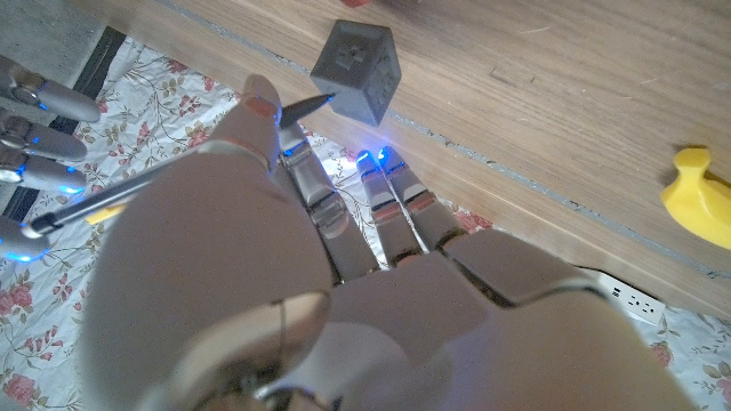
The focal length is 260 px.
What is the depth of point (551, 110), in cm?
20.1
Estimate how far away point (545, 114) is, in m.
0.21
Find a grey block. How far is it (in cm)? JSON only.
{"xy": [356, 72], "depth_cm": 20.7}
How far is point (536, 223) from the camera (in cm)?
43.7
